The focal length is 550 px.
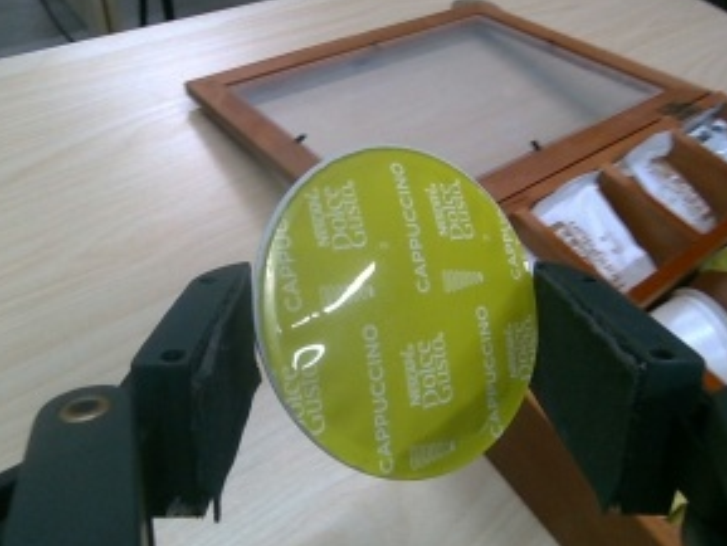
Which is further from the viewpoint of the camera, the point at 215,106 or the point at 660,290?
the point at 215,106

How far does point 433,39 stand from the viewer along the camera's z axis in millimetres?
421

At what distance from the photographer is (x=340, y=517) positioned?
0.200 metres

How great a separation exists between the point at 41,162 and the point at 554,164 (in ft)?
0.869

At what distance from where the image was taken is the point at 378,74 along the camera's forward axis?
0.378 m

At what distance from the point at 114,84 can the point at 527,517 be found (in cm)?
32.7

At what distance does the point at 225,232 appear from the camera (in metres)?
0.272

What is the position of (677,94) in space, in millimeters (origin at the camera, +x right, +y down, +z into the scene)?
(190, -108, 337)

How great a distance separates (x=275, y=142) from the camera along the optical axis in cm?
27.5

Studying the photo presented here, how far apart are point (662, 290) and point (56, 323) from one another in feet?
0.838

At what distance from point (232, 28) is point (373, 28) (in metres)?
0.103

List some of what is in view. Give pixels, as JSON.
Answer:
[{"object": "yellow-green cappuccino coffee capsule", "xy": [396, 310]}]

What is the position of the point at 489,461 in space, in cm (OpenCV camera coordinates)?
(5.1, 7.7, 22.4)

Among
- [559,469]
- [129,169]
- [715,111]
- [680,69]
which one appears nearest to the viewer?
[559,469]

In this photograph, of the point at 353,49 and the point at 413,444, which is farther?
the point at 353,49

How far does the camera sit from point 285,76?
1.124ft

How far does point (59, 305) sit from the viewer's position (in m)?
0.231

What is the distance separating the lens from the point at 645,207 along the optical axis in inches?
10.30
